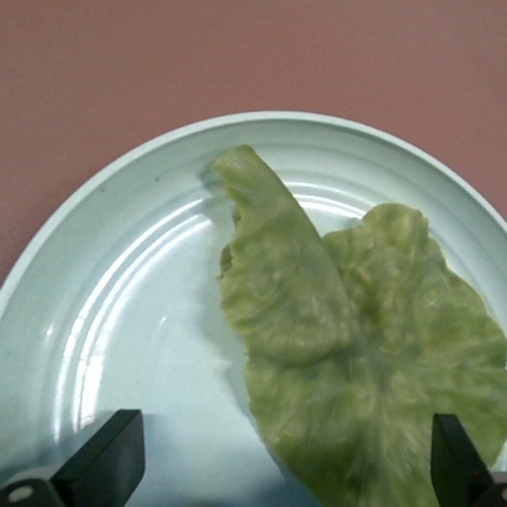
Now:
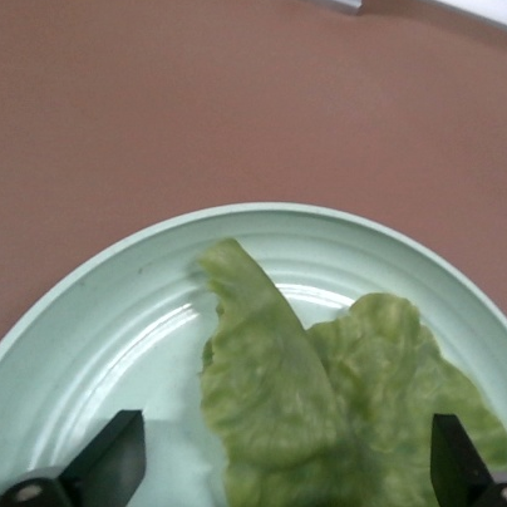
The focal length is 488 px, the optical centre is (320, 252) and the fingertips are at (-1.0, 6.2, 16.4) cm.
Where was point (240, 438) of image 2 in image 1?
[259, 337]
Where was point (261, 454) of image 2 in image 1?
[279, 352]
